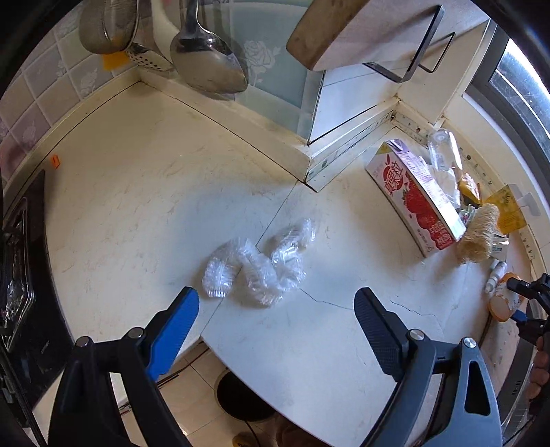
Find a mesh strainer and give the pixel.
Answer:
[106,27]

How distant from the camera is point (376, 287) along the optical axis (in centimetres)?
18.8

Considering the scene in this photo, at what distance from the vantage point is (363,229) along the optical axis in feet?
0.700

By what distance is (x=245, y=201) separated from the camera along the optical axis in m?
0.218

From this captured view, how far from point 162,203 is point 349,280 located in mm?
213

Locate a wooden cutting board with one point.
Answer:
[343,31]

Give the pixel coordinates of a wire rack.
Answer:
[417,51]

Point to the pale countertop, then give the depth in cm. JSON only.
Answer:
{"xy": [137, 192], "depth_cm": 21.7}

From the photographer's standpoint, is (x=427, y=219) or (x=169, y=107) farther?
(x=169, y=107)

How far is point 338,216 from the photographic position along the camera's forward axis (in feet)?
0.714

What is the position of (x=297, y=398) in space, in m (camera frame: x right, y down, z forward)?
(0.021, 0.146, 0.144)

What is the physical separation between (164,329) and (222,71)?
0.230 metres

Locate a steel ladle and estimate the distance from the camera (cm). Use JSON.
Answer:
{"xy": [209, 58], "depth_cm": 15.4}

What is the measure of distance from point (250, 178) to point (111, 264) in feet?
0.611

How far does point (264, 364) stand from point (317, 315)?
6.5 centimetres

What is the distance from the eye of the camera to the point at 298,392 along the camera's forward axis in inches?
5.77

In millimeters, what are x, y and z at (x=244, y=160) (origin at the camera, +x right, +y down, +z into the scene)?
(-35, -86, 241)

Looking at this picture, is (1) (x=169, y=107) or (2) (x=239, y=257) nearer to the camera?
(2) (x=239, y=257)

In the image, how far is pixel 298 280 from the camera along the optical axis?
0.177 metres

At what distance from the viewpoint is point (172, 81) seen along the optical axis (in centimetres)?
26.4

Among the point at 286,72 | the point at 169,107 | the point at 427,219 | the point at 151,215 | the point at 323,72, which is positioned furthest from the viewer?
the point at 169,107

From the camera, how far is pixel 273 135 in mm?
210
